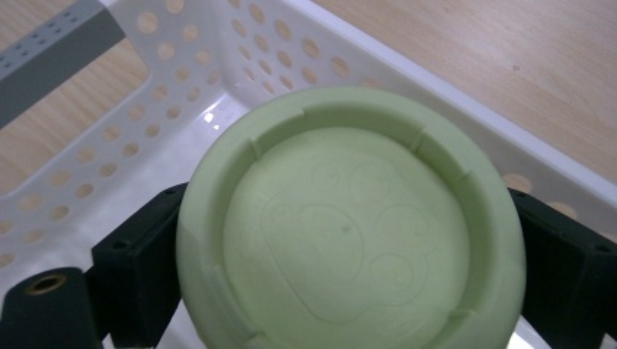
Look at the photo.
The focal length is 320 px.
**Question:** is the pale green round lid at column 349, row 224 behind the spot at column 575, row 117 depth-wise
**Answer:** No

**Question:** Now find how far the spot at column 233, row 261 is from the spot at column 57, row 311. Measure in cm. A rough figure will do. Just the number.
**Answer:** 3

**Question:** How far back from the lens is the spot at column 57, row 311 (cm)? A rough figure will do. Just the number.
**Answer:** 5

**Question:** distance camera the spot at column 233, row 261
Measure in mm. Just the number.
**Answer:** 73

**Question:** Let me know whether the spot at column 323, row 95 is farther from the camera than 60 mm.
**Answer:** Yes

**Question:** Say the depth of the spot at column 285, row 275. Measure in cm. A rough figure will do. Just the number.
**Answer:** 7

